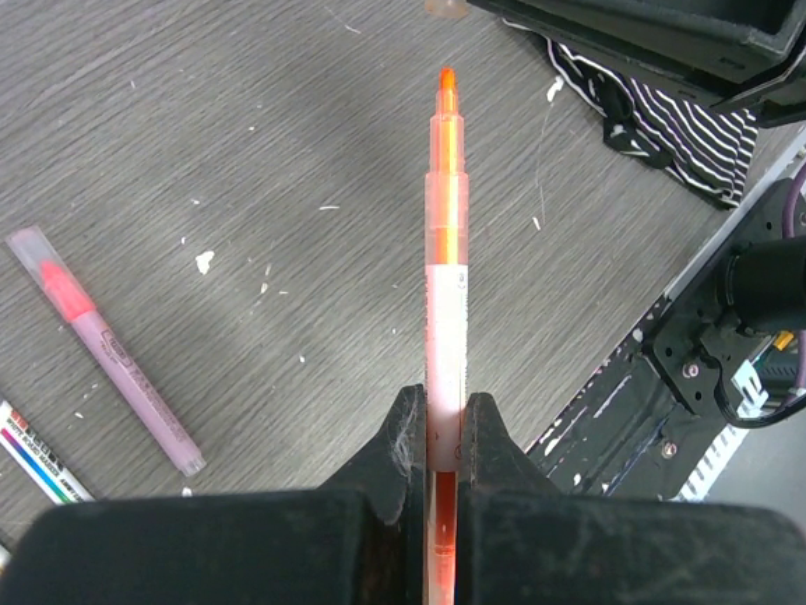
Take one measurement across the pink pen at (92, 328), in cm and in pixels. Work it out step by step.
True size ≈ 11.8 cm
Edge pixels: (20, 232), (198, 470)
Apparent size = √((198 − 20)² + (470 − 232)²) = 297 px
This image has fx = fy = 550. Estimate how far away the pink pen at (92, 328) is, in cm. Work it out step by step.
Distance = focal length × true size ÷ apparent size = 550 × 11.8 ÷ 297 = 21.9 cm
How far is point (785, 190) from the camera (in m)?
0.420
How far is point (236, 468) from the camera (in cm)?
25.2
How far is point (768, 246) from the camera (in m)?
0.361
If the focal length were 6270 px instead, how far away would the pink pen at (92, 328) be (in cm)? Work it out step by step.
Distance = focal length × true size ÷ apparent size = 6270 × 11.8 ÷ 297 = 249.1 cm
